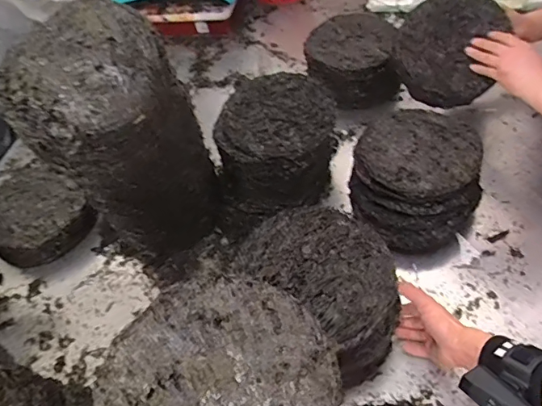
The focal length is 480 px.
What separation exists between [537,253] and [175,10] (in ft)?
3.43

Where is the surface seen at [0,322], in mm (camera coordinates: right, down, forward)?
(-465, 205, 858)

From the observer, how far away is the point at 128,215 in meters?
0.77

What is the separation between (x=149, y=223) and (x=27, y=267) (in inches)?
11.49

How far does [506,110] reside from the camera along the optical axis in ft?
3.14

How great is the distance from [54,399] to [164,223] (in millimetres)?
327

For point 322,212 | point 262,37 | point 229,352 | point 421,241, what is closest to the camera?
point 229,352

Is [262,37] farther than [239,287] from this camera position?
Yes

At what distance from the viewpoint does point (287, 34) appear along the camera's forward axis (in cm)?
124.2

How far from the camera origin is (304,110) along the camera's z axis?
835 millimetres

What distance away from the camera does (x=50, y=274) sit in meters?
0.90

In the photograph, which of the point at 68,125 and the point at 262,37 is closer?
the point at 68,125

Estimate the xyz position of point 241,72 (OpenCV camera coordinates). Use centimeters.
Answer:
(-7.3, -33.1, 120.0)

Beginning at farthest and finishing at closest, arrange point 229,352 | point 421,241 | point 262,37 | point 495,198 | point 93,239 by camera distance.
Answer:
point 262,37
point 93,239
point 495,198
point 421,241
point 229,352

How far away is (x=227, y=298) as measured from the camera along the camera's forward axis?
46.4cm

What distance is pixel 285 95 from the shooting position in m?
0.86

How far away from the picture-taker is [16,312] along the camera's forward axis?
0.86 m

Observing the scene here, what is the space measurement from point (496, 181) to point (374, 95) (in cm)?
29.7

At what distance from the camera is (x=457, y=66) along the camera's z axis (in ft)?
2.82

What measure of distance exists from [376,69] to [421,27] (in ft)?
0.41

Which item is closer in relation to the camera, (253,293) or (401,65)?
(253,293)

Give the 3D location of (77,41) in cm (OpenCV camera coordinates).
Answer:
(-23.4, -19.7, 58.4)

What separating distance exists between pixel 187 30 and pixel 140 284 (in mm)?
748
